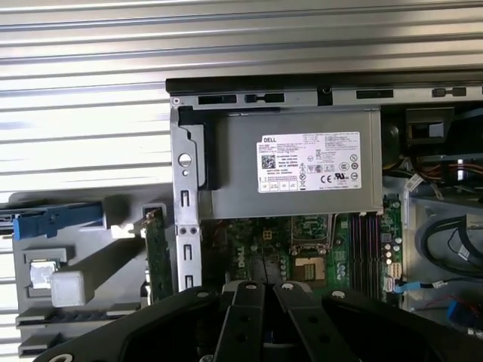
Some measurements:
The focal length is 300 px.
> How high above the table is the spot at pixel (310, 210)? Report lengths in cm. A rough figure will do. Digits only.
15
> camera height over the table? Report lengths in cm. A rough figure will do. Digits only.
37
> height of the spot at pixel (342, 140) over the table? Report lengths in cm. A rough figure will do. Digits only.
15
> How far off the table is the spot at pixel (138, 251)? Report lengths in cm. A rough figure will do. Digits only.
0
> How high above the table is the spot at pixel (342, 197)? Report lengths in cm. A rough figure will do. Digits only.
15
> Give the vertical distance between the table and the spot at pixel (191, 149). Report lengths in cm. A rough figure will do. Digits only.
17
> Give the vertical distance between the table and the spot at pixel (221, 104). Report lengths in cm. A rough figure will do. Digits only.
16
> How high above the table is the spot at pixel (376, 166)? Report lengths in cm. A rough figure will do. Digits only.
15
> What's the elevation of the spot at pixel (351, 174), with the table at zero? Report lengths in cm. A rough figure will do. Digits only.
15
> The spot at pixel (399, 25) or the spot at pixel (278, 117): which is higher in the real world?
spot at pixel (278, 117)
